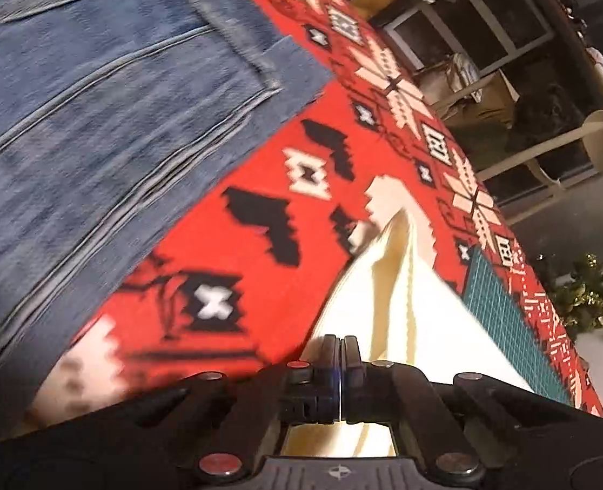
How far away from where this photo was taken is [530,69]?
4.706 ft

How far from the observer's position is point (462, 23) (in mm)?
1476

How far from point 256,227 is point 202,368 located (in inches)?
2.53

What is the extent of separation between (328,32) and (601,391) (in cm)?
161.2

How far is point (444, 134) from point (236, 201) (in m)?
0.251

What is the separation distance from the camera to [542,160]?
981 mm

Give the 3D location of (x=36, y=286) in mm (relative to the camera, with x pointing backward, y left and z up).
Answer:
(-83, 65, -10)

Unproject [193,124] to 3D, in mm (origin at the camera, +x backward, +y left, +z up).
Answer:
(-128, 37, 40)

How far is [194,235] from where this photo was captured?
150 millimetres

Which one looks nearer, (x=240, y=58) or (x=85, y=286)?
(x=85, y=286)

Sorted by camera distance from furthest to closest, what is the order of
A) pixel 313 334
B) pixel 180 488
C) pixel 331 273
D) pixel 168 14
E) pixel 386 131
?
1. pixel 386 131
2. pixel 331 273
3. pixel 313 334
4. pixel 168 14
5. pixel 180 488

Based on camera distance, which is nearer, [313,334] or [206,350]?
[206,350]

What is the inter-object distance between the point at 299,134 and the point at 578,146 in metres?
1.036

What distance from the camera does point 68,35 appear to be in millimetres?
103

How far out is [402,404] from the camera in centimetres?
8.2

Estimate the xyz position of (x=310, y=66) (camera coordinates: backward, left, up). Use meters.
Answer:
(-0.193, -0.003, 0.092)

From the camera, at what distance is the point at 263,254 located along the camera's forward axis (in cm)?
16.8

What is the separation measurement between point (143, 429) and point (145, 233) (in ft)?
0.217

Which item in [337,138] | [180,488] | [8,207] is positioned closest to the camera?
[180,488]

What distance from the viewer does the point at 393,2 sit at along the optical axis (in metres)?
1.298

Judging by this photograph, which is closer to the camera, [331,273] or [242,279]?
[242,279]

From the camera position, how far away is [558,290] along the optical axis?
144.2 cm

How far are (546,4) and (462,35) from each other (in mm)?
472
